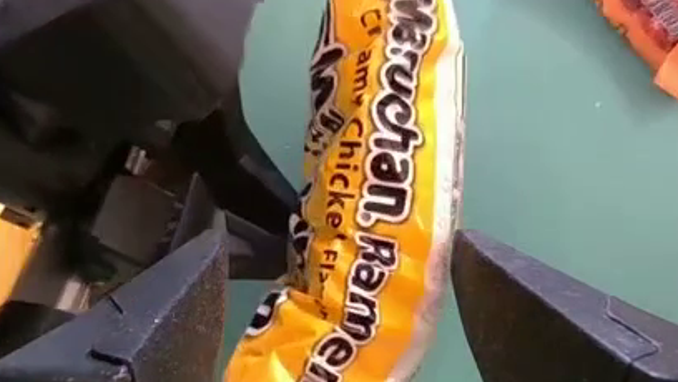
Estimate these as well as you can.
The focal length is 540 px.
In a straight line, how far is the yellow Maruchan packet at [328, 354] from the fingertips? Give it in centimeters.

About 2.1 cm.

